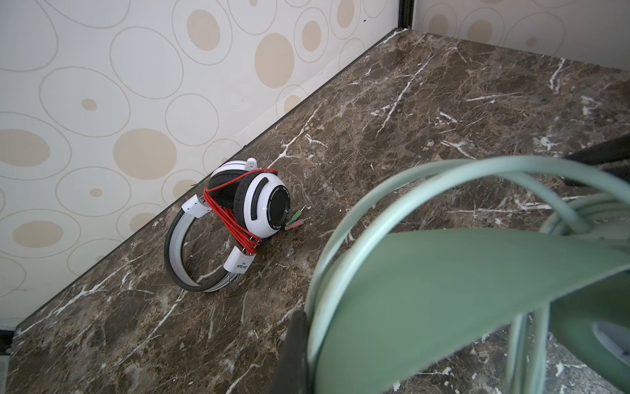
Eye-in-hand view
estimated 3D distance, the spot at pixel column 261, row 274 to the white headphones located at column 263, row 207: 0.109 m
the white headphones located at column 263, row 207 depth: 0.315 m
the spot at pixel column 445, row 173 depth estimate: 0.068 m
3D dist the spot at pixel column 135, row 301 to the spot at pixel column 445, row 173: 0.508 m
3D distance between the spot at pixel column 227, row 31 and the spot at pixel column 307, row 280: 0.451 m
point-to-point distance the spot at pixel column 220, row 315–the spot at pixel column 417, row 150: 0.415 m
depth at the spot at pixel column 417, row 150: 0.397 m
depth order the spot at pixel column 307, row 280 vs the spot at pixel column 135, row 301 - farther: the spot at pixel column 135, row 301
